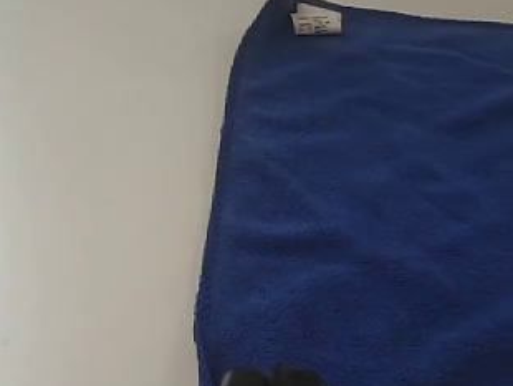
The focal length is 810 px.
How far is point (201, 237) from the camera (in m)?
0.311
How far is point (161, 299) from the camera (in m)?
0.287
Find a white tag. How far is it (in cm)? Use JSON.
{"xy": [315, 20], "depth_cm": 42.0}
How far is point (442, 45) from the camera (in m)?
0.416
